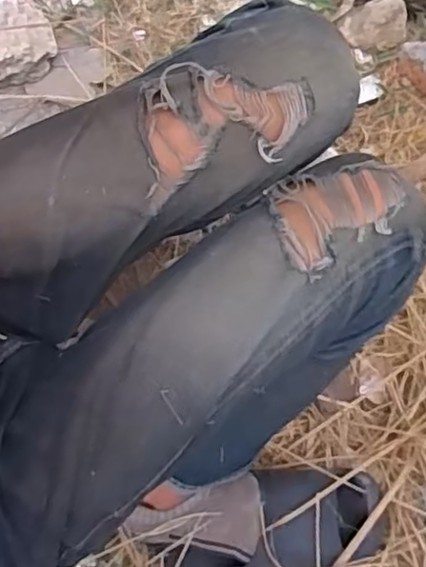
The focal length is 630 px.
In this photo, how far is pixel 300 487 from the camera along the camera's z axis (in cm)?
77.4

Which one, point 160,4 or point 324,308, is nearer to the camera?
point 324,308

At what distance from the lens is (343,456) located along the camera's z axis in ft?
2.74

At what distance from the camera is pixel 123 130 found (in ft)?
1.47

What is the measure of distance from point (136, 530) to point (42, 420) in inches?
12.78

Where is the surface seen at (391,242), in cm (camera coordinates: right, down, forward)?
(13.5, -3.3, 48.8)

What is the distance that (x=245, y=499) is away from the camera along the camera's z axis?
2.462ft

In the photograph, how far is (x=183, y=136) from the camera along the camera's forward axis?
1.457ft

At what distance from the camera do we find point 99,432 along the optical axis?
46.0cm

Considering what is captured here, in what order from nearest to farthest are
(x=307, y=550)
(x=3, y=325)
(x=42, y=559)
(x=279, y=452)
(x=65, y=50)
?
1. (x=42, y=559)
2. (x=3, y=325)
3. (x=307, y=550)
4. (x=279, y=452)
5. (x=65, y=50)

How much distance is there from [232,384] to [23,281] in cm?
19.1

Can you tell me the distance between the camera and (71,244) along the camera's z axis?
0.48 metres

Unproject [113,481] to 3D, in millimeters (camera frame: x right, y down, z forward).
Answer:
(-76, 149, 480)

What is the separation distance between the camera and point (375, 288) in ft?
1.62

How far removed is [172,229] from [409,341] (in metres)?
0.44

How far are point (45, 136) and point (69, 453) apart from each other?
237mm

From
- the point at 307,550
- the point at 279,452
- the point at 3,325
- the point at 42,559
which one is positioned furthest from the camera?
the point at 279,452

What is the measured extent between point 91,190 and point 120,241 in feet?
0.18

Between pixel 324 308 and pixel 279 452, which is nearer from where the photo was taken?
pixel 324 308

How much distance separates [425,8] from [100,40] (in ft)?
1.60

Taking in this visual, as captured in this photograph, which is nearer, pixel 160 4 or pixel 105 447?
pixel 105 447

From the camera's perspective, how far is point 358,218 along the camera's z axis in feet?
1.56

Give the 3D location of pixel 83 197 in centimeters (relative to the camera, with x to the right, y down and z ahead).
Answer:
(-9.8, -6.5, 46.0)
